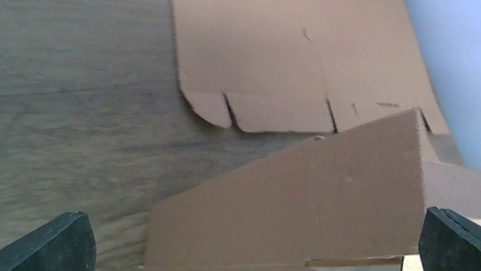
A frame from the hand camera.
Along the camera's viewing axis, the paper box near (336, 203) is 170 mm out.
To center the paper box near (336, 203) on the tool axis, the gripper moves 36 mm right and 44 mm down.
